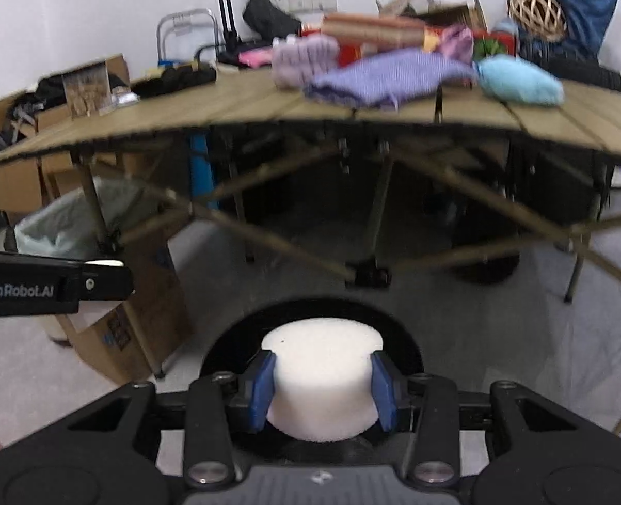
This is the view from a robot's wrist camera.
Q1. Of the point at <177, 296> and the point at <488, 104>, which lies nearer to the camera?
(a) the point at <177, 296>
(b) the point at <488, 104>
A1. (b)

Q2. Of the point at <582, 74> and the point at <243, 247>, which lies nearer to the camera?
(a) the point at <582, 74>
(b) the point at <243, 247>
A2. (a)

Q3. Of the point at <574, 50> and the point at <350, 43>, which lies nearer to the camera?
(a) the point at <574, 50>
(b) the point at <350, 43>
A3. (b)

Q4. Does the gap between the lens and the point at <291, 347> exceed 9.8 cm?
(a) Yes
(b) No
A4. (a)

